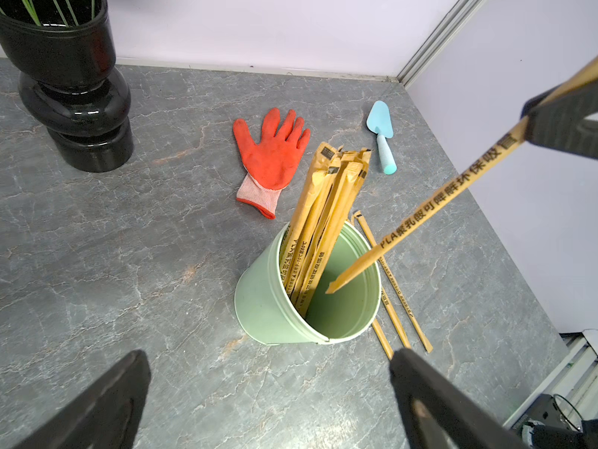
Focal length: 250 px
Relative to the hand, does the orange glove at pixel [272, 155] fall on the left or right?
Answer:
Right, that's it.
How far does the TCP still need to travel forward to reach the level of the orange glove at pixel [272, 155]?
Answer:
Roughly 0.381 m.
